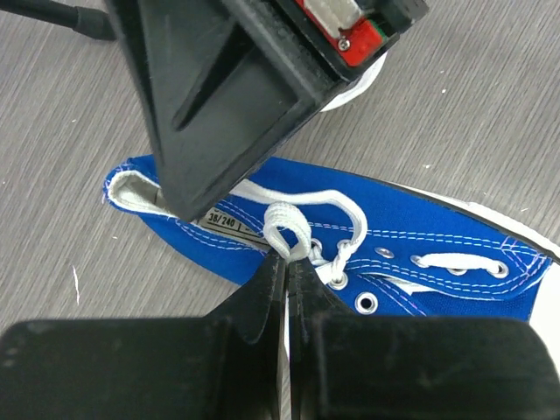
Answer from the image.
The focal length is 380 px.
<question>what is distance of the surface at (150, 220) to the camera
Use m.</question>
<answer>0.190 m</answer>
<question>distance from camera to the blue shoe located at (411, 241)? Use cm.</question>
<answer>18.2 cm</answer>
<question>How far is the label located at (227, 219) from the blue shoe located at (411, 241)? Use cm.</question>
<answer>9.1 cm</answer>
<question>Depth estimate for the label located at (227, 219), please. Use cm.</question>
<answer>18.9 cm</answer>
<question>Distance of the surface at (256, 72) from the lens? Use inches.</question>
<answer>3.7 in</answer>
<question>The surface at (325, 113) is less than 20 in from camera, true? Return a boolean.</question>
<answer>True</answer>
